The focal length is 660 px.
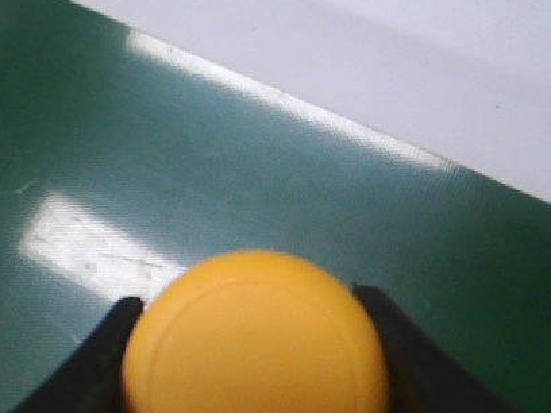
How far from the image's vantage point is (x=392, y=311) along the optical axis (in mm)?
108

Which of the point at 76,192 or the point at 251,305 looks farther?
the point at 76,192

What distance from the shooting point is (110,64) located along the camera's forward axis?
0.689ft

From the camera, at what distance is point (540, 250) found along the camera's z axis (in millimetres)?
184

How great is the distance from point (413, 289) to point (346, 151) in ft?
0.142

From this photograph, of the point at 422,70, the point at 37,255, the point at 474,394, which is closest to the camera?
the point at 474,394

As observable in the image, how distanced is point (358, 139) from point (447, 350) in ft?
0.205

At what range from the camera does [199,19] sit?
293 mm

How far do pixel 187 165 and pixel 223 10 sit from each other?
121mm

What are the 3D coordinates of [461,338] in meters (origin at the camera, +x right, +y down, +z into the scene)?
(0.048, 0.034, 0.180)

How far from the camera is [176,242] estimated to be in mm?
193

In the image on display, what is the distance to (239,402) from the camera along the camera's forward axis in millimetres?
91

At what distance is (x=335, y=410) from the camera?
90 mm

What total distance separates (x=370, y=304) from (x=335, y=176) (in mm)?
88

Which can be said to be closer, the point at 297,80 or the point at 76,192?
the point at 76,192

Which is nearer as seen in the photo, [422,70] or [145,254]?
[145,254]

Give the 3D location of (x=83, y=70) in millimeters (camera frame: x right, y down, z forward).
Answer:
(-62, -44, 210)

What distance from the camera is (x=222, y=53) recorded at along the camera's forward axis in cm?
28.8

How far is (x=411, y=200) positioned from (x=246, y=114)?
0.180 feet

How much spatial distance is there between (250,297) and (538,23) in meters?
0.234

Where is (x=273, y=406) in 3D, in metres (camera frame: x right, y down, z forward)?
(0.000, 0.026, 0.091)

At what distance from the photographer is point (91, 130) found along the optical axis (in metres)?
0.205

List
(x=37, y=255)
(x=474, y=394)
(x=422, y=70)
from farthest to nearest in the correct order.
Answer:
(x=422, y=70) > (x=37, y=255) > (x=474, y=394)
